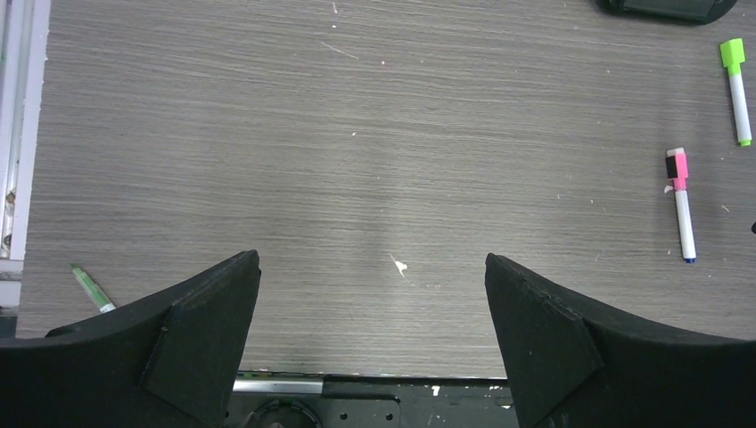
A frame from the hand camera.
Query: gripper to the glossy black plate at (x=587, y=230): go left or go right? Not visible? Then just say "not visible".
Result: not visible
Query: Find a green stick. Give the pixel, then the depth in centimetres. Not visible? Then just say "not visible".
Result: (x=90, y=287), 32.0 centimeters
